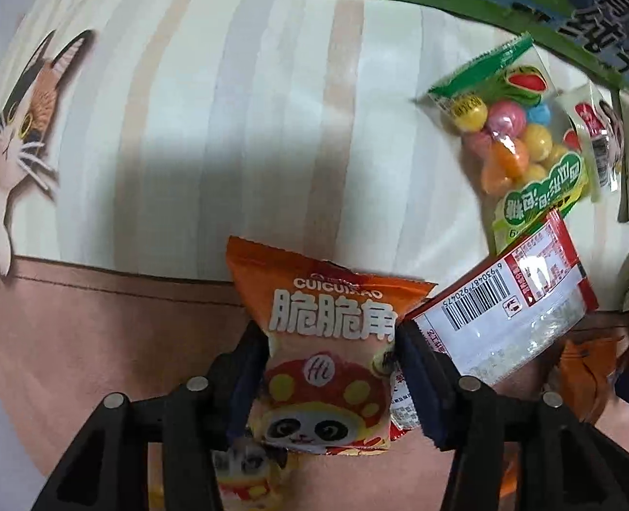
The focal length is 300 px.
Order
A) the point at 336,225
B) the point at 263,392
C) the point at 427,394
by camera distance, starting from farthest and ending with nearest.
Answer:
the point at 336,225 → the point at 263,392 → the point at 427,394

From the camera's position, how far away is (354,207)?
0.411 ft

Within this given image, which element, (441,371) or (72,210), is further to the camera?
(72,210)

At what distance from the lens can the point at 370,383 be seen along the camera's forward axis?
0.346ft

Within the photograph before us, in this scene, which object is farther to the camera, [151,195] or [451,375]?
[151,195]

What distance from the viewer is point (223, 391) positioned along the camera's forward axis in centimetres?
7.7

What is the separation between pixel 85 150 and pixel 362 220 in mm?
144

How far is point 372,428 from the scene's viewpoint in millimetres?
106

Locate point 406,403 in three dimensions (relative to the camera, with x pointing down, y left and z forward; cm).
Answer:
(7.0, -4.3, 12.4)

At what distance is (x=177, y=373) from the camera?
0.418ft

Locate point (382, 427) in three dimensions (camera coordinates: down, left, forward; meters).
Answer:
(0.072, -0.028, 0.107)

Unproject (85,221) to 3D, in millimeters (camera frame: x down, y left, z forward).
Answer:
(-16, 117, 118)

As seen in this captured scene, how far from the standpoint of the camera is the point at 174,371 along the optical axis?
0.418 ft

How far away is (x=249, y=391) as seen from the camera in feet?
0.29

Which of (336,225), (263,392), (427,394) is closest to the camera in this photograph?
(427,394)

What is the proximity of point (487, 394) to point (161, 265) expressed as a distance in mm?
137

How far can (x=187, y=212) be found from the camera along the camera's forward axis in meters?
0.12

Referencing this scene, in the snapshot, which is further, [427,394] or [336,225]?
[336,225]

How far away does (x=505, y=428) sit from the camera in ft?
0.20

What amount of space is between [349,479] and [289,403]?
0.09m

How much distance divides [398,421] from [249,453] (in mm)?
77

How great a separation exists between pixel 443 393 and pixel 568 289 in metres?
0.09

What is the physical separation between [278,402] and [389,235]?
0.271 feet
